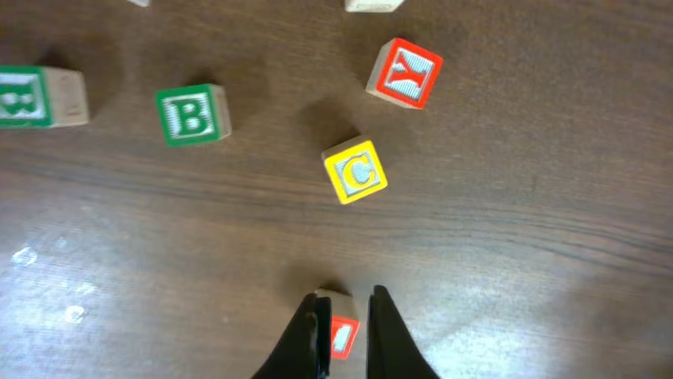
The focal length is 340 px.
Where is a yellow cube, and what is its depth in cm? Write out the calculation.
Position in the image: (351, 161)
Edge pixels: (344, 143), (365, 195)
Size in the image = sqrt((365 - 344)^2 + (195 - 143)^2) = 56 px
Physical size: about 3.3 cm
Distance = focal length * physical size / size in the image = 340 * 3.3 / 56 = 20.0 cm
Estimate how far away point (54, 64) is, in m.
0.20
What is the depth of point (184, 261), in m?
0.24
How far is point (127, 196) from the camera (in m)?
0.22
